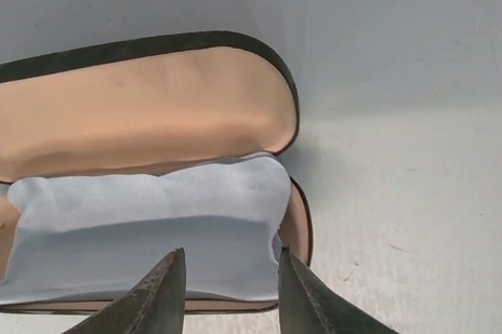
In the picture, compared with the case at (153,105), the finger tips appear lower.
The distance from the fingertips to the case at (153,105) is 82 millimeters.
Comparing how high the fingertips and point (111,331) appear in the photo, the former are higher.
